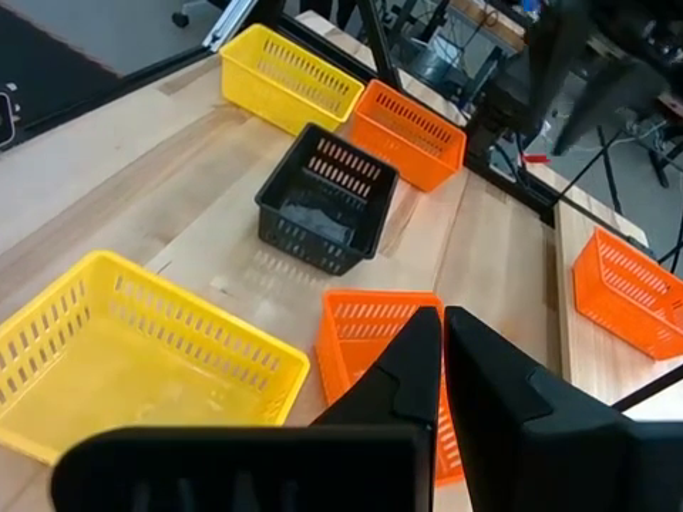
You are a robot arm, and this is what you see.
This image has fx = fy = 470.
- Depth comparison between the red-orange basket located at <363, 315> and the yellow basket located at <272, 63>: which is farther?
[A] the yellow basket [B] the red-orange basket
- A
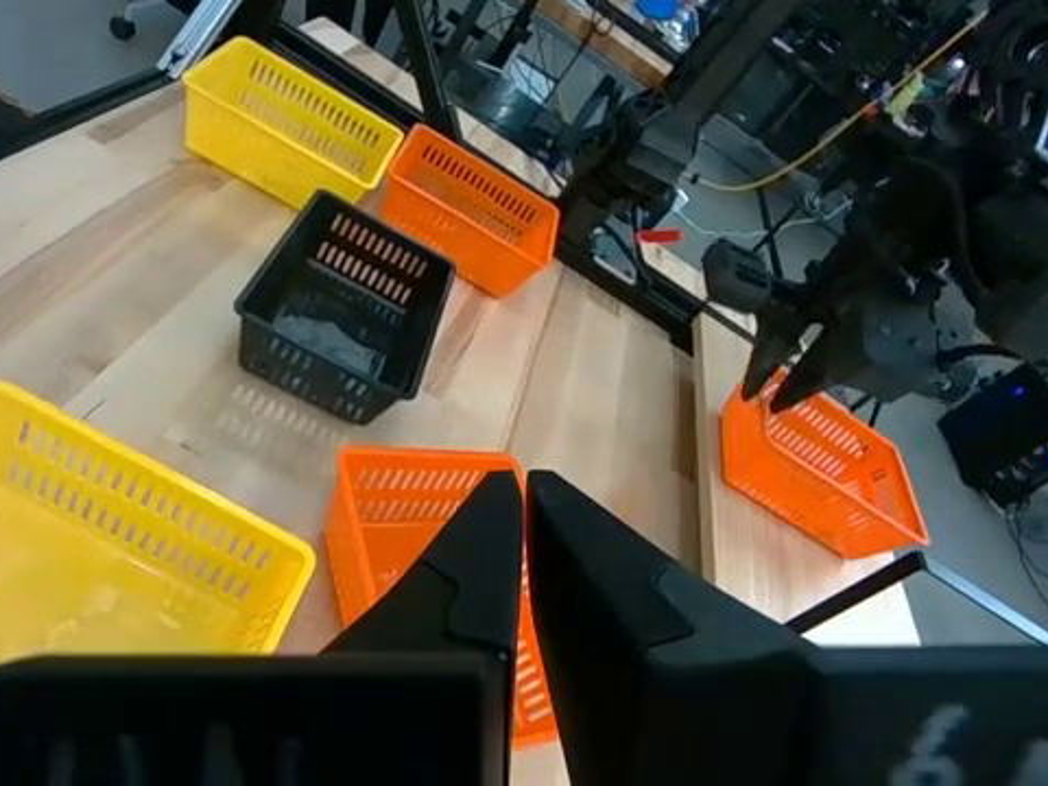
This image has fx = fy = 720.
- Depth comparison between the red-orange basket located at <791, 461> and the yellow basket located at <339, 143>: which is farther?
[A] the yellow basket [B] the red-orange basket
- A
